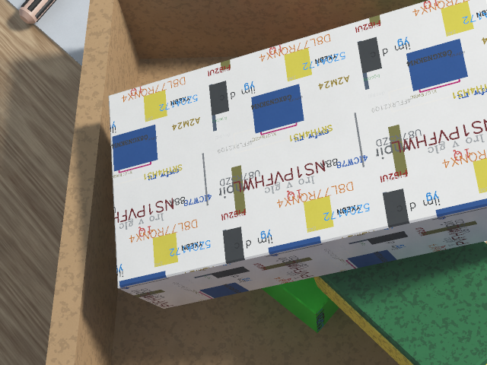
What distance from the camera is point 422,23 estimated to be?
0.422m

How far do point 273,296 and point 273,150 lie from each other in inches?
4.72

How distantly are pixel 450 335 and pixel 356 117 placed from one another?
0.348ft

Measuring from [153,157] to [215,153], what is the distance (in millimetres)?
33

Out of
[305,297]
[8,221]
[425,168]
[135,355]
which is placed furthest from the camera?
[8,221]

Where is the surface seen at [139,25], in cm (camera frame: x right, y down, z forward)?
(-6.3, -9.5, 56.8)

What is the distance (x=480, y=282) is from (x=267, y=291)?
133 millimetres

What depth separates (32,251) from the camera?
55.8cm

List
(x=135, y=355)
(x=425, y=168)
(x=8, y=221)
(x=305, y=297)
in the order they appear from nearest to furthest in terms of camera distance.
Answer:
(x=425, y=168) < (x=305, y=297) < (x=135, y=355) < (x=8, y=221)

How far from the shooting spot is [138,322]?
1.732 ft

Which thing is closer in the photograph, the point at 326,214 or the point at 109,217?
the point at 326,214

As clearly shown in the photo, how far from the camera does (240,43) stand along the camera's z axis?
583mm

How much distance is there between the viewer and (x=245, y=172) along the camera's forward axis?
0.432 m

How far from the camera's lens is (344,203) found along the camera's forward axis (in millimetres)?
408

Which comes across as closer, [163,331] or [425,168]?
[425,168]

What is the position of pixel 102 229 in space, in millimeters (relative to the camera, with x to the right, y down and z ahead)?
(-75, 25, 503)

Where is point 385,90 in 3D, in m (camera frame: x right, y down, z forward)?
(0.063, -0.041, 0.418)

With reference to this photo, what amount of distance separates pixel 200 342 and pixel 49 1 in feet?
0.832

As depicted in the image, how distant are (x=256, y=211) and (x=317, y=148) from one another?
3.9 cm

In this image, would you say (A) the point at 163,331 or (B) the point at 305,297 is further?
(A) the point at 163,331

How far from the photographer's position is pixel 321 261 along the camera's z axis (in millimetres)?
432

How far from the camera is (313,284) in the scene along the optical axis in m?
0.490

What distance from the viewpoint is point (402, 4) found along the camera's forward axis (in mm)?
541
